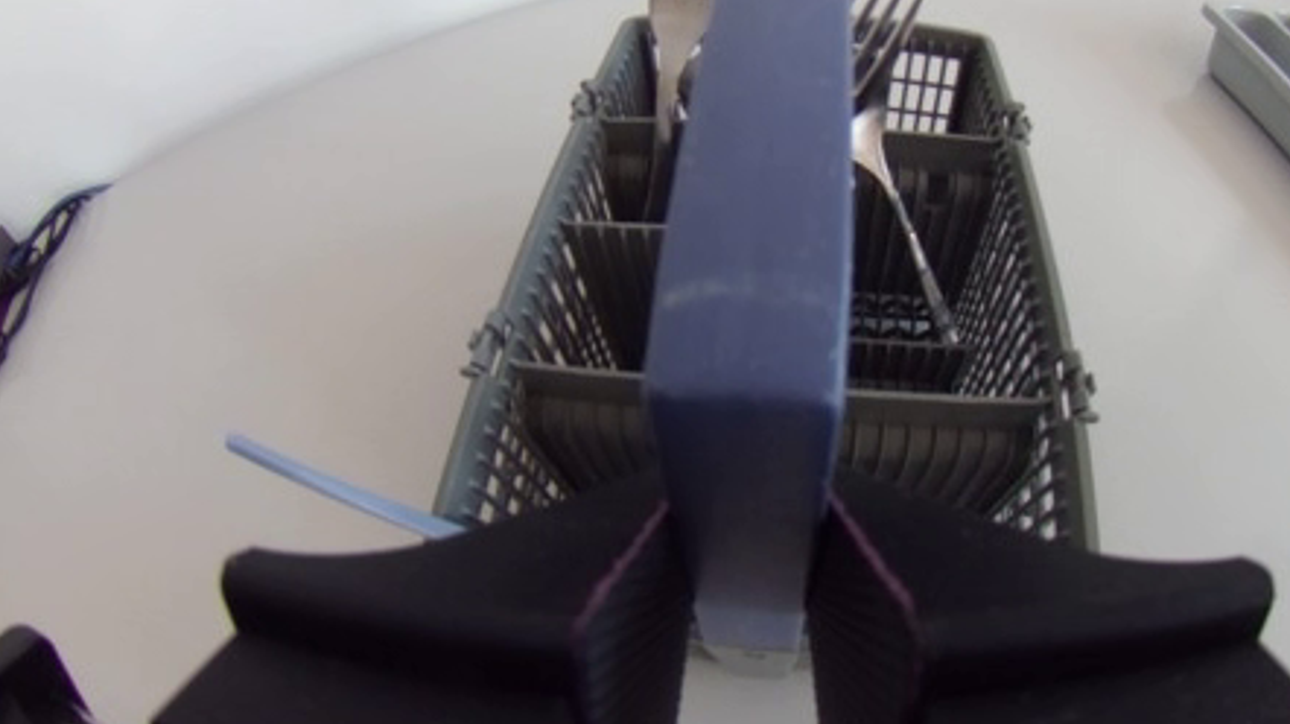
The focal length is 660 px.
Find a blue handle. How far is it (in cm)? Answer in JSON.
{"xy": [760, 232], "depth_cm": 5.9}
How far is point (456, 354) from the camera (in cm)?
29.8
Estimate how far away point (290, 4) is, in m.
0.414
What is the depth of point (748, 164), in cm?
6.4
